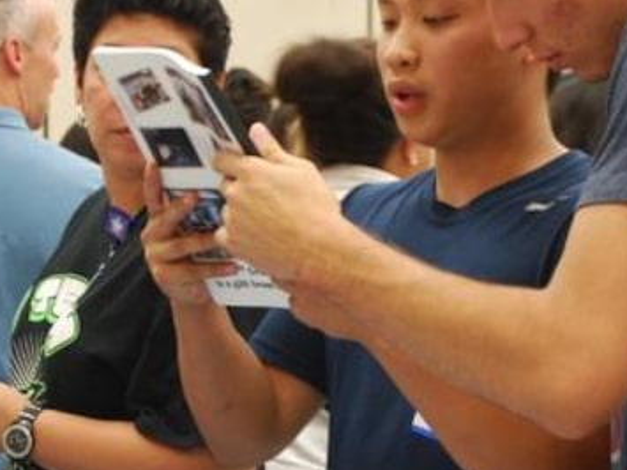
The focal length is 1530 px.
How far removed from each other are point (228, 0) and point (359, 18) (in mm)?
1036

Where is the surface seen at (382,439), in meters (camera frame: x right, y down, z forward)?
(0.07, 0.20, 1.55)

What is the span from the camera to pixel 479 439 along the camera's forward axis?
133 centimetres

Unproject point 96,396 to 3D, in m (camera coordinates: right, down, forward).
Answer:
(-0.26, 0.19, 1.82)

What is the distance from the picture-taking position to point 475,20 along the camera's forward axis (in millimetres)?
1539

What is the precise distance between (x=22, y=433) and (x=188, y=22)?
22.4 inches

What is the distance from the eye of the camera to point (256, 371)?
5.33ft

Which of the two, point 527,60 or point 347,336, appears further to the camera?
point 527,60

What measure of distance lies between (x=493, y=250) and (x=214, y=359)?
1.02ft

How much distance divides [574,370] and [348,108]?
1.63 meters

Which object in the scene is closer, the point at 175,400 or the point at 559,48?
the point at 559,48

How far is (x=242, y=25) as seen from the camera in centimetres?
1062

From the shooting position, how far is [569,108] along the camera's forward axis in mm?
3179

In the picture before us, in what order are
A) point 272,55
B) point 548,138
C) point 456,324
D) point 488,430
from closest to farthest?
1. point 456,324
2. point 488,430
3. point 548,138
4. point 272,55

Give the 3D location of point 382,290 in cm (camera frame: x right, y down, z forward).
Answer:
(5, 4, 116)

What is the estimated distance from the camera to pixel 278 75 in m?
2.74

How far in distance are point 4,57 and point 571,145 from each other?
1.19m

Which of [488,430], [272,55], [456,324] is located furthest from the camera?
[272,55]

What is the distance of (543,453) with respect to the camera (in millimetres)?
1350

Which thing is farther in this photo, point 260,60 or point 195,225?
point 260,60

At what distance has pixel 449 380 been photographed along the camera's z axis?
1169 mm

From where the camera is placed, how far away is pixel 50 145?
276cm

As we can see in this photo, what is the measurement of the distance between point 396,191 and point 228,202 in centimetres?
46
